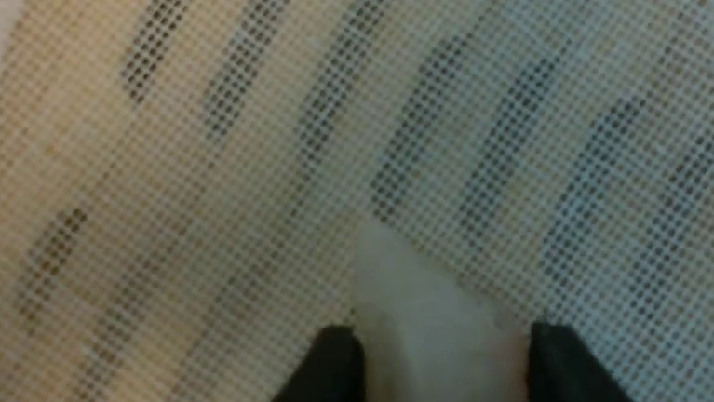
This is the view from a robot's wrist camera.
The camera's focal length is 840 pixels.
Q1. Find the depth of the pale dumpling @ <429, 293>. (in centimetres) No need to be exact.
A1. 12

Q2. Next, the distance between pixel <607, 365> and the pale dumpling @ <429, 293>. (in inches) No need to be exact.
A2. 1

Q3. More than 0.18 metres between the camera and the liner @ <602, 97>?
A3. no

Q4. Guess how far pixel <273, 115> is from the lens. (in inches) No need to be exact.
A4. 5

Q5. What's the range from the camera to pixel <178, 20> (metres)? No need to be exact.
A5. 0.12

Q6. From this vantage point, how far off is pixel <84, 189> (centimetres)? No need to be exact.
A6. 12

